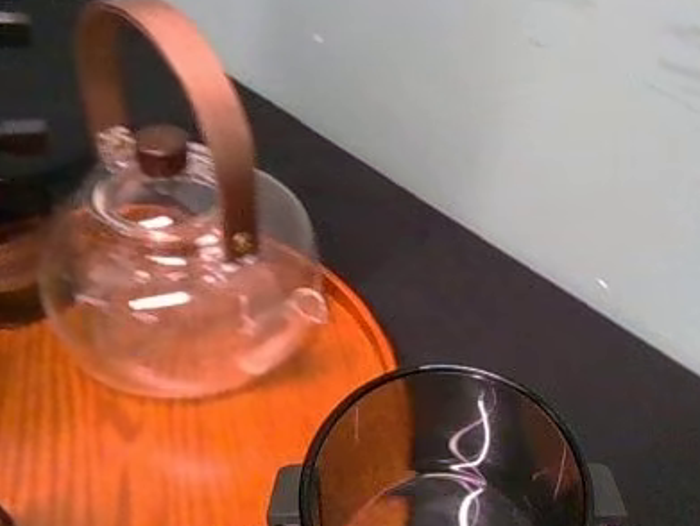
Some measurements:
Input: Looking at this photo, what's the depth of the spot at x=675, y=374? No need to be exact. Tell me briefly.
Output: 0.39 m, roughly.
Input: Can you tell how far the spot at x=564, y=346 is from the camera? No need to be exact. Tell me briefly.
Output: Approximately 0.41 m.
Input: which one closer to camera, the spot at x=341, y=138 or the spot at x=650, y=281? Tell me briefly.
Output: The spot at x=650, y=281, I think.
Input: Depth estimate for the spot at x=677, y=203, please. No need to be exact. Tell me briefly.
Output: Around 0.36 m.
Input: Are the camera and the spot at x=33, y=378 less than 0.7 m apart? Yes or no?
Output: Yes.
